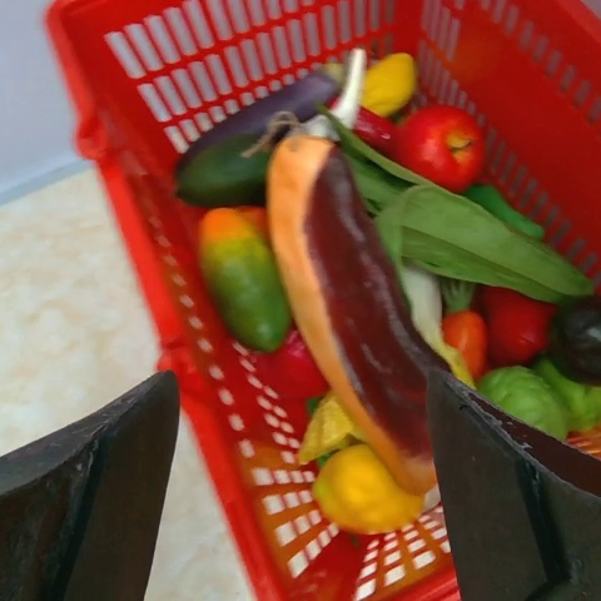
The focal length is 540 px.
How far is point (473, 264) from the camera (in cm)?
41.7
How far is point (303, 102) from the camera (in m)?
0.491
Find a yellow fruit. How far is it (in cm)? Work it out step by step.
Pixel: (388, 90)
Edges: (389, 55), (389, 114)
Size in the image = 114 − 55 = 59 px
True size ≈ 5.6 cm
Distance = focal length × true size / size in the image = 540 × 5.6 / 59 = 51.3 cm
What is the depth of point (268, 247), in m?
0.399
